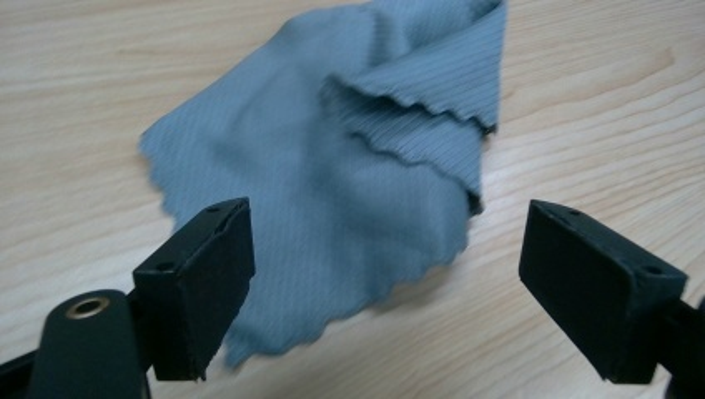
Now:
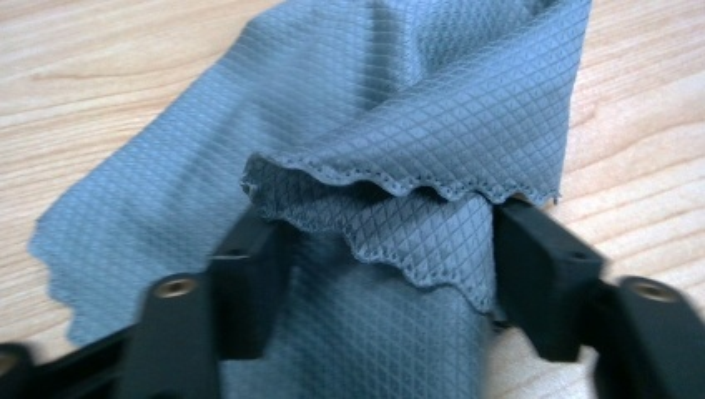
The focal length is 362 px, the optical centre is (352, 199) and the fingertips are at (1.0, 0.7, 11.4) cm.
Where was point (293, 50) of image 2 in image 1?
[319, 38]
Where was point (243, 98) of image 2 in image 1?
[283, 65]
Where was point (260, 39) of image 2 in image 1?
[294, 32]
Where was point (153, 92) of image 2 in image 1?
[211, 65]
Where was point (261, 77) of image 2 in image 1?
[296, 53]
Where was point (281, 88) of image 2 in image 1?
[311, 58]
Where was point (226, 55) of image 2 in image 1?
[270, 41]
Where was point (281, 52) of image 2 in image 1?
[310, 39]
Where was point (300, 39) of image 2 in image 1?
[323, 32]
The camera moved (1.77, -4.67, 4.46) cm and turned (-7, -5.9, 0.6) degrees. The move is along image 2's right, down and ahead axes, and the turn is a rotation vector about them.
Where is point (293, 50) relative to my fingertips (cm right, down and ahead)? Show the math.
In image 1: (319, 38)
Lens distortion: small
Corrected for the turn = (319, 38) rotated by (7, 5.9, -0.6) degrees = (353, -17)
Parallax in y = -17 - 50 = -67 px
Pixels from centre = -17 - 199 = -216 px
Depth = (focal length · move down - pixels from centre · move ahead) / parallax = (362 · (-4.67) - (-216) · 4.46) / (-67) = (-1690.54 - (-963.36)) / (-67) = -727.18 / (-67) = 10.9 cm
Right of the camera = (x - centre x) · depth / focal length = (293 - 352) · 10.9 / 362 = -1.8 cm
Down from the camera = (y - centre y) · depth / focal length = (50 - 199) · 10.9 / 362 = -4.5 cm
Offset = (right, down, depth) - fingertips = (-1.8, -4.5, 10.9) - (1.0, 0.7, 11.4) = (-2.8, -5.2, -0.5) cm
Between the fingers? no
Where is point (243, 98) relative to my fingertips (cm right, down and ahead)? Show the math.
In image 1: (283, 65)
Lens distortion: small
Corrected for the turn = (283, 65) rotated by (7, 5.9, -0.6) degrees = (317, 15)
Parallax in y = 15 - 98 = -83 px
Pixels from centre = 15 - 199 = -184 px
Depth = (focal length · move down - pixels from centre · move ahead) / parallax = (362 · (-4.67) - (-184) · 4.46) / (-83) = (-1690.54 - (-820.64)) / (-83) = -869.9 / (-83) = 10.5 cm
Right of the camera = (x - centre x) · depth / focal length = (243 - 352) · 10.5 / 362 = -3.2 cm
Down from the camera = (y - centre y) · depth / focal length = (98 - 199) · 10.5 / 362 = -2.9 cm
Offset = (right, down, depth) - fingertips = (-3.2, -2.9, 10.5) - (1.0, 0.7, 11.4) = (-4.2, -3.6, -0.9) cm
Between the fingers? no
